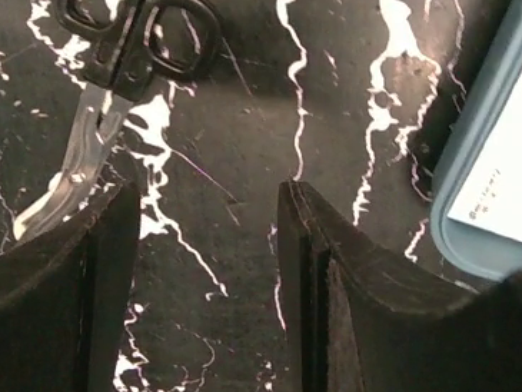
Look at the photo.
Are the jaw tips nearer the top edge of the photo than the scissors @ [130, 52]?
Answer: No.
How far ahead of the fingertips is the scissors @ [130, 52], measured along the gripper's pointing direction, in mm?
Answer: Around 72 mm forward.
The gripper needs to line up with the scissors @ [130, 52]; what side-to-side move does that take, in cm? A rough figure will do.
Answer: My estimate is 3 cm to the left.
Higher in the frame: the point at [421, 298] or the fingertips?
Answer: The fingertips are higher in the frame.
